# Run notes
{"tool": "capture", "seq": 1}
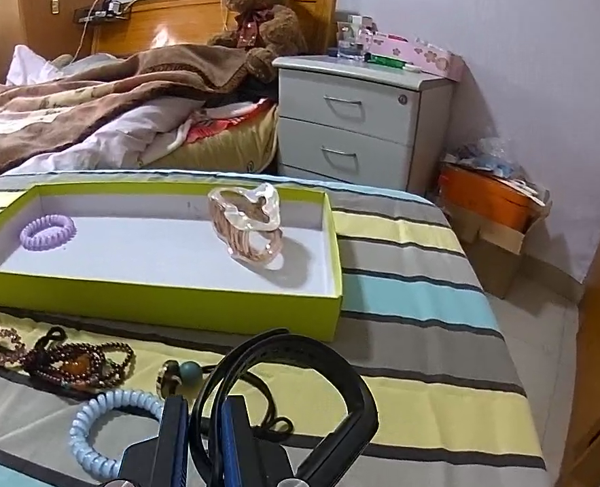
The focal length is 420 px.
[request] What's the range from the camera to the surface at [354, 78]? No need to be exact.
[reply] Maybe 973 mm.
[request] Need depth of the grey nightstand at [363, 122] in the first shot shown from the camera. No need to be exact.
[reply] That's 1015 mm.
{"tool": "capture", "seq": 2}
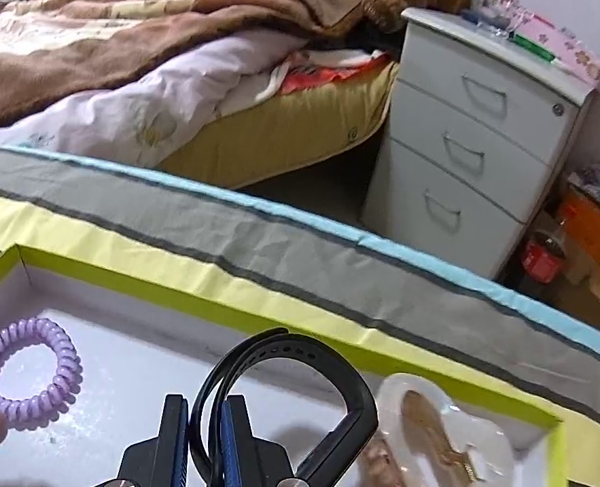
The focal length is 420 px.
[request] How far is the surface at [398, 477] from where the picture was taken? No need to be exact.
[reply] Estimated at 124 mm.
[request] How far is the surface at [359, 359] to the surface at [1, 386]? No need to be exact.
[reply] Looks like 157 mm.
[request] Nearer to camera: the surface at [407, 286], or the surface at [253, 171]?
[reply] The surface at [407, 286] is the nearer one.
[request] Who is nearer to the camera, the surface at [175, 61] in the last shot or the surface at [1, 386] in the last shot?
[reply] That's the surface at [1, 386] in the last shot.
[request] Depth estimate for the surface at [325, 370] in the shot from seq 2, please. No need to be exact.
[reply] Around 136 mm.
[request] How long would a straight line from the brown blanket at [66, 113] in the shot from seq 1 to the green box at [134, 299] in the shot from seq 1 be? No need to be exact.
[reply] Around 974 mm, point to point.
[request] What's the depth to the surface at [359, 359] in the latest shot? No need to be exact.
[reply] Maybe 163 mm.
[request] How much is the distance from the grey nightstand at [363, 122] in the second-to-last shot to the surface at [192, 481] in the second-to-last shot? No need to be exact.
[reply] That's roughly 973 mm.
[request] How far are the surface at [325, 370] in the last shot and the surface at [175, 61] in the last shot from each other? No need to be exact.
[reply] approx 578 mm
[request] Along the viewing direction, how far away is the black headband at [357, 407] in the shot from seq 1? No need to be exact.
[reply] I'd say 126 mm.
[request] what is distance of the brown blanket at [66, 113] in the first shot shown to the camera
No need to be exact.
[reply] That's 960 mm.
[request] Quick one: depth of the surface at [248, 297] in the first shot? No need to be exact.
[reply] The depth is 228 mm.
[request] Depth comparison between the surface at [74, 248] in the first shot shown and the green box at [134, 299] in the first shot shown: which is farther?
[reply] The surface at [74, 248] in the first shot shown, it's more distant.
